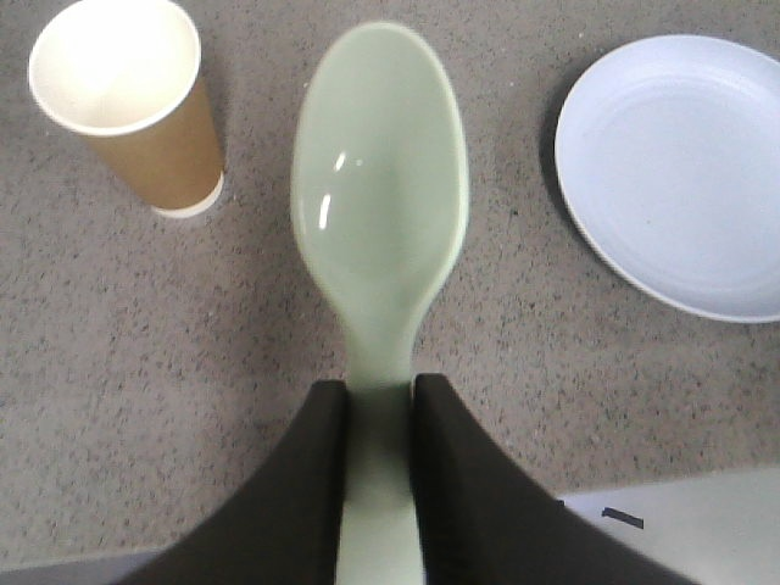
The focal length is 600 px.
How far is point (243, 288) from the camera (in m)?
0.408
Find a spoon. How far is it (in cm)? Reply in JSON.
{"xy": [380, 165], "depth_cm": 15.2}
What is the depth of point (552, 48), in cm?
49.0
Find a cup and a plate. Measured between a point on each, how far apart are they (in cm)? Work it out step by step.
Cup: at (115, 63), depth ≈ 36.7 cm
Plate: at (667, 137), depth ≈ 45.0 cm
Offset in the image plane ≈ 37.5 cm
Depth offset = 45.0 − 36.7 = 8.3 cm
Straight-line distance = √(offset in the image plane² + depth offset²) = √(37.5² + 8.3²) = 38.4 cm
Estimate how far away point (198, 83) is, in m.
0.322
